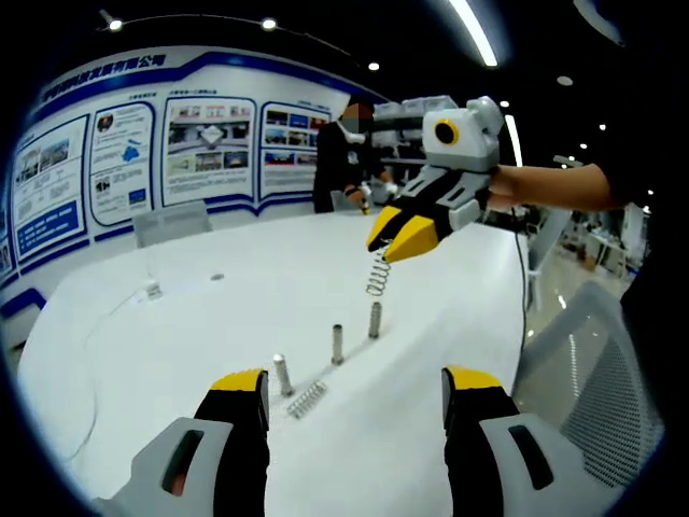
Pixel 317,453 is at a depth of 0.15 meters.
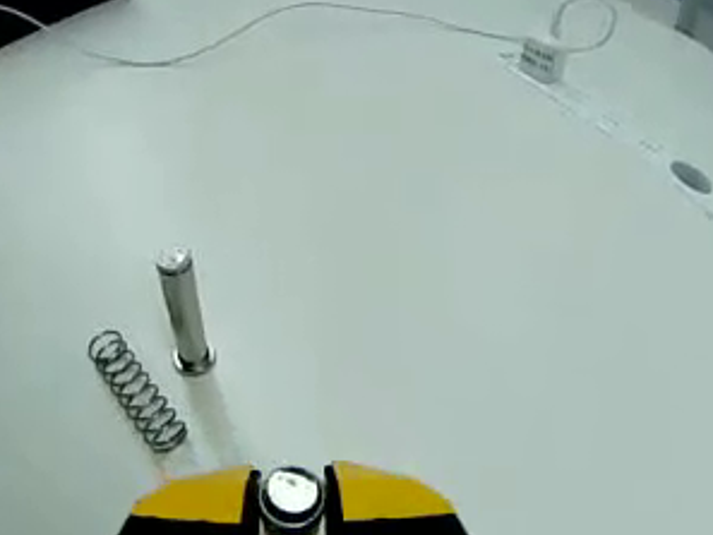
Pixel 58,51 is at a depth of 0.39 meters.
